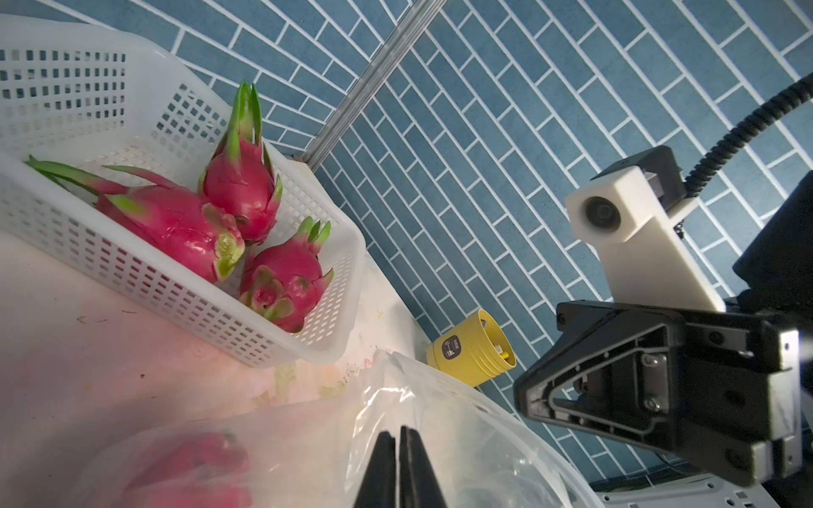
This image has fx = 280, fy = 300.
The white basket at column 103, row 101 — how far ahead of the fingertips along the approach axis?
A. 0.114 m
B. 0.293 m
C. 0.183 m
B
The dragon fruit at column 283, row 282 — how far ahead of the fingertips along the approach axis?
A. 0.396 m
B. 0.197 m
B
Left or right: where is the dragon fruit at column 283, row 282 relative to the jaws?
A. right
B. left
B
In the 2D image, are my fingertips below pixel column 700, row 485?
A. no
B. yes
A
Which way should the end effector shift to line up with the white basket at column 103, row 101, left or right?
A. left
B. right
A
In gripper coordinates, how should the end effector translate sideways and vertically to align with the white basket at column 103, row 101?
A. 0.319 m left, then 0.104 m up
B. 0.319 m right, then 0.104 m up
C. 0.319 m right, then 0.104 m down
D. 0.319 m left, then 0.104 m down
A
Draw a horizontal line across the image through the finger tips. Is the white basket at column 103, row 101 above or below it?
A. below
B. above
B
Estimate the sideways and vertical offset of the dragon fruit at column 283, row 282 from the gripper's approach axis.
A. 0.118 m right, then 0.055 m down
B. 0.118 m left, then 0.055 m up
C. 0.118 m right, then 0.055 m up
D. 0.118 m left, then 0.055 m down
D
